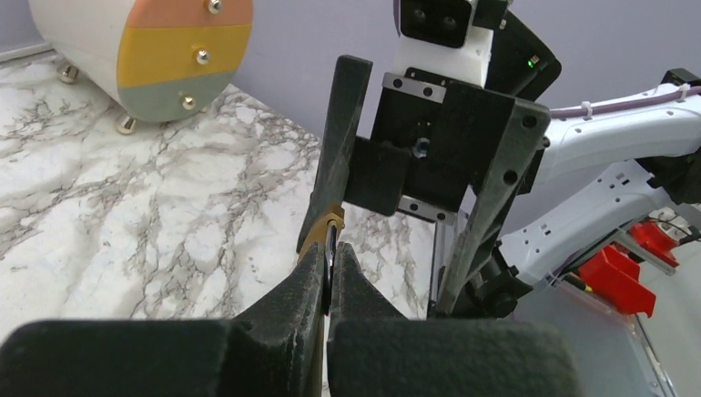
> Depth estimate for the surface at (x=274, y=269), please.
20.8 inches
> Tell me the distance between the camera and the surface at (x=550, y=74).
11.8 inches
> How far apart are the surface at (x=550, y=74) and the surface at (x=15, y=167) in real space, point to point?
22.1 inches
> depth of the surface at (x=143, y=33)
18.0 inches
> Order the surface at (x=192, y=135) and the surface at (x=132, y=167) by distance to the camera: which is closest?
The surface at (x=132, y=167)
